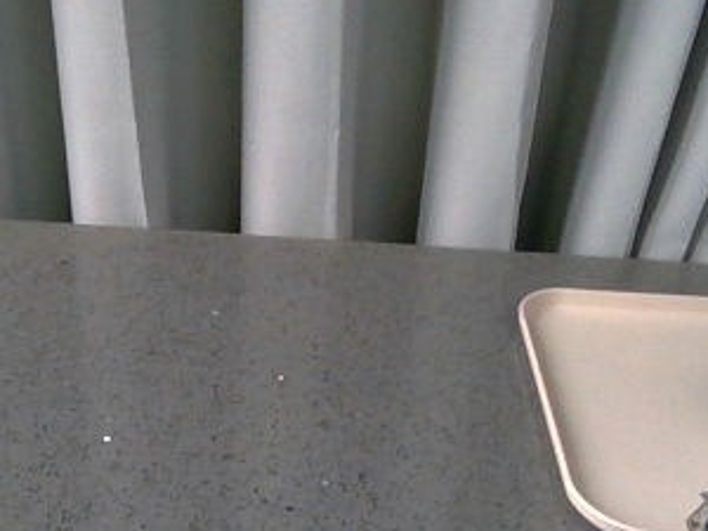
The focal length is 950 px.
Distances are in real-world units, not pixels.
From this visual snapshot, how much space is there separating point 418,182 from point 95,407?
31.7 cm

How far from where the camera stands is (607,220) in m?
0.700

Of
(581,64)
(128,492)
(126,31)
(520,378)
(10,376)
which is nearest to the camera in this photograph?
(128,492)

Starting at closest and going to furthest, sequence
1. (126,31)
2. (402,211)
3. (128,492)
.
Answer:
(128,492) → (126,31) → (402,211)

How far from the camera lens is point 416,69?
0.664 m

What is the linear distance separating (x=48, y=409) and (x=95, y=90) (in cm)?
24.2

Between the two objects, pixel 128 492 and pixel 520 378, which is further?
pixel 520 378

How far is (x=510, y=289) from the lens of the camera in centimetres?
65.9

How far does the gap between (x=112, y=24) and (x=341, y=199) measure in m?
0.199

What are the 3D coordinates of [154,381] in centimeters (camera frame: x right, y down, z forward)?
(-11.3, 6.5, 52.3)

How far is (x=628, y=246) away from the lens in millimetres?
714

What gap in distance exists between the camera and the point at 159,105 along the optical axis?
0.648 metres

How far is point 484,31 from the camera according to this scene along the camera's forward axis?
0.623 metres

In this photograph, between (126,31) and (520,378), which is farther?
(126,31)

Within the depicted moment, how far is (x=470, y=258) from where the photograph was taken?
0.698m

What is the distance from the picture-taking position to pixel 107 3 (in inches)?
23.47

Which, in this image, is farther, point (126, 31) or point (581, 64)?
point (581, 64)

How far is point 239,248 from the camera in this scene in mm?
689

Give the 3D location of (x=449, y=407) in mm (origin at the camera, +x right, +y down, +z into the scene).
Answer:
(52, 78, 526)

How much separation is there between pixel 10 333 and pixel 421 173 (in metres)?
0.320

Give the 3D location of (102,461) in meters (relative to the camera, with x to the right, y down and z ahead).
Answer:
(-0.126, 0.098, 0.456)

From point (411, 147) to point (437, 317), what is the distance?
0.143m

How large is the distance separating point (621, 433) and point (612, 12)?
0.278 m
